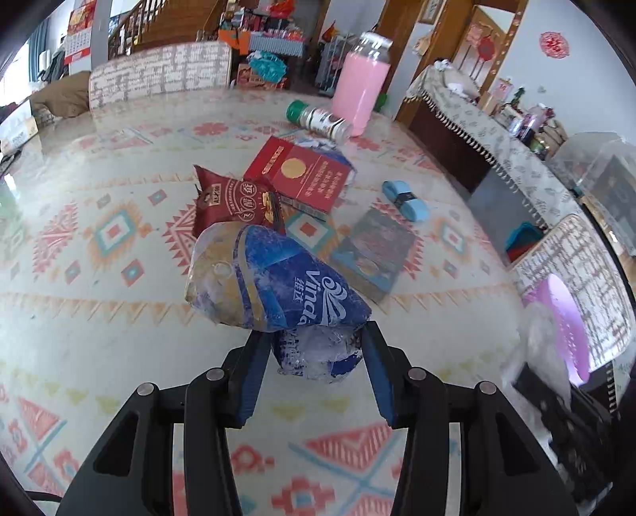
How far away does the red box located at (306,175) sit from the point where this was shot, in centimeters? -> About 21.4 cm from the camera.
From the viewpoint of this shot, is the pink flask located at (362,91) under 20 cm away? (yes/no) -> No
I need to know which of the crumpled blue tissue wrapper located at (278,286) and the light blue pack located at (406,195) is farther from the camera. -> The light blue pack is more distant.
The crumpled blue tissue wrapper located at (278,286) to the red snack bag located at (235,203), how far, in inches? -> The distance is about 4.1 in.
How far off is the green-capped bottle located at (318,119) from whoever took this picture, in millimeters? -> About 321 mm from the camera.
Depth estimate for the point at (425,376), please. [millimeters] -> Its depth is about 73 mm.
